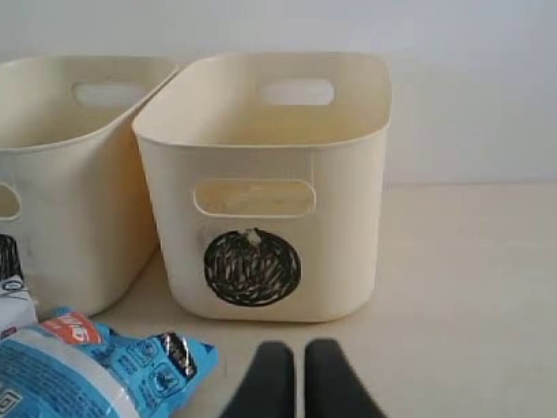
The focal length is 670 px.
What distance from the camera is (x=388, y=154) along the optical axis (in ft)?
2.227

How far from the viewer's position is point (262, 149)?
410 mm

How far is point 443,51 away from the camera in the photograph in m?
0.622

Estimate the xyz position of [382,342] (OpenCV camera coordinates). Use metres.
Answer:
(0.072, 0.093, 0.466)

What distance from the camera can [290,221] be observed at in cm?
43.9

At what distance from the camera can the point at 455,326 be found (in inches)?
18.81

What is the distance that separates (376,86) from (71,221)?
0.277 m

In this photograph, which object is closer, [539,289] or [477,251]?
[539,289]

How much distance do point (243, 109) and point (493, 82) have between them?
0.240 metres

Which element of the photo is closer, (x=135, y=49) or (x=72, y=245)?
(x=72, y=245)

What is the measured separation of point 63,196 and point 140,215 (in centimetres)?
9.5

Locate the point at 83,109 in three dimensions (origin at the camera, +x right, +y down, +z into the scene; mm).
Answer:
(-192, -98, 672)

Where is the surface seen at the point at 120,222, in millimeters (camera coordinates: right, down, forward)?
(-118, 10, 507)

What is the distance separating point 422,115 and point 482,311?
235 mm

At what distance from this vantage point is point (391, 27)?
0.616m

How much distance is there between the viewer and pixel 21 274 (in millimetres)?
481

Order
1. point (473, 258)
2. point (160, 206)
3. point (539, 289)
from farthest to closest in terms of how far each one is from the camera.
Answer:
point (473, 258) > point (539, 289) > point (160, 206)

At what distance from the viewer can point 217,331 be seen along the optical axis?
1.602 ft

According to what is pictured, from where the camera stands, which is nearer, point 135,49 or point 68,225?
point 68,225

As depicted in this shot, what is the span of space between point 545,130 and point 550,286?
0.662 feet

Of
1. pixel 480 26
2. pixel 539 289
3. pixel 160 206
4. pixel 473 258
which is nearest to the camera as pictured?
pixel 160 206

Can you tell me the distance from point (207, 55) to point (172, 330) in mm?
279

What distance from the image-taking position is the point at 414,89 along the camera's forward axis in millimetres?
643
